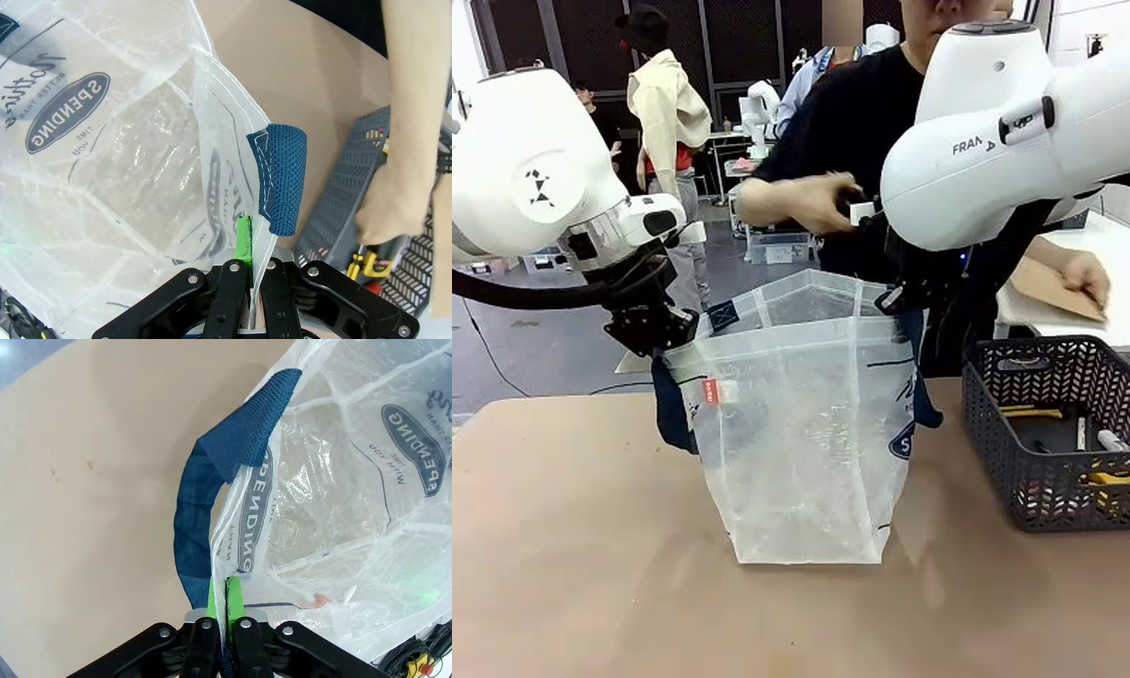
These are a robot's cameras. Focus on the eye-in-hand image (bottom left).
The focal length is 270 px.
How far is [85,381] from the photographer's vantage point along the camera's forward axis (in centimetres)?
32.5

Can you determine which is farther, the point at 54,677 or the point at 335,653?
the point at 54,677

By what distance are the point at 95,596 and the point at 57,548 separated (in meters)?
0.089

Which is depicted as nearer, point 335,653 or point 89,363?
point 335,653

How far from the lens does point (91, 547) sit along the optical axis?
0.348 metres

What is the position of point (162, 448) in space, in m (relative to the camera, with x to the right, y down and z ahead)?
(-0.085, -0.081, 0.354)

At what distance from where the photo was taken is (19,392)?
305 mm

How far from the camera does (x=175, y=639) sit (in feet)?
0.302

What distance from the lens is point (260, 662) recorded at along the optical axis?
0.252 feet

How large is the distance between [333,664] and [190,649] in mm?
49

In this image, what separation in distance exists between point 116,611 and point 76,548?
110 mm

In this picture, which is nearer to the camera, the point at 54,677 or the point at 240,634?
the point at 240,634

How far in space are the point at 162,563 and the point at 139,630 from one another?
0.374ft

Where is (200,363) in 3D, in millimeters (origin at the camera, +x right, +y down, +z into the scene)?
(-37, -207, 348)

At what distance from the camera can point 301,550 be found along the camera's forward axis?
328 mm

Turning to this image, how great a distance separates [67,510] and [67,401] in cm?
15.6

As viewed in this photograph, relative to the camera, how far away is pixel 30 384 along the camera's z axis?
0.308 meters

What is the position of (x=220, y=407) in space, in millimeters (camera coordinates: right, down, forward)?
(-8, -140, 359)

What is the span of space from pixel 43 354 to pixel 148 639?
1.445 ft

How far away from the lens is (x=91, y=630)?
1.161 ft

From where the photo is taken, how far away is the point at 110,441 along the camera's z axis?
341 millimetres
